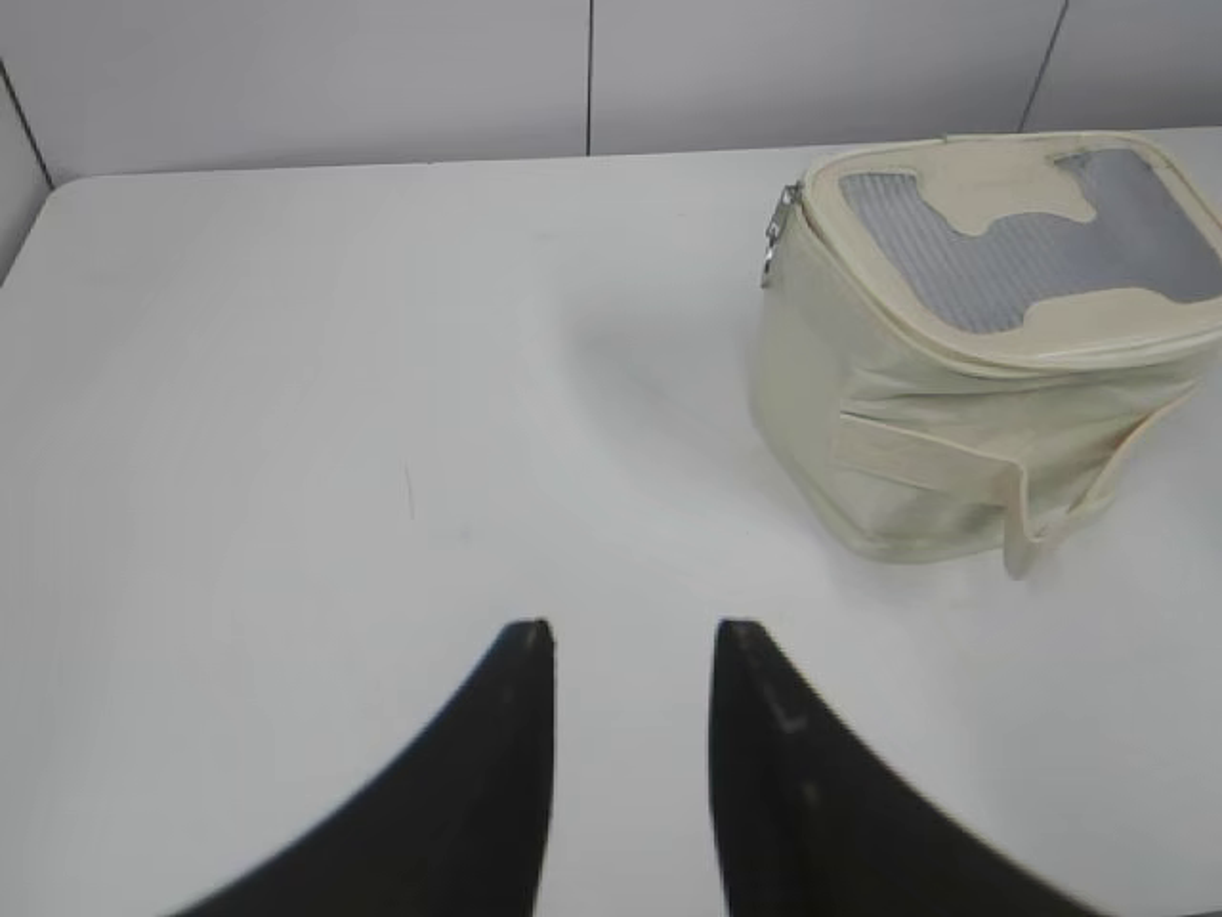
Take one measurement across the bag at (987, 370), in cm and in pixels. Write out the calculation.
Actual span ≈ 18.6 cm
Edge pixels: (987, 138), (987, 547)
Apparent span = 547 − 138 = 409 px
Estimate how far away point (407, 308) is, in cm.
55.7
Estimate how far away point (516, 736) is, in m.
0.088
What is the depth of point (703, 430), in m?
0.499
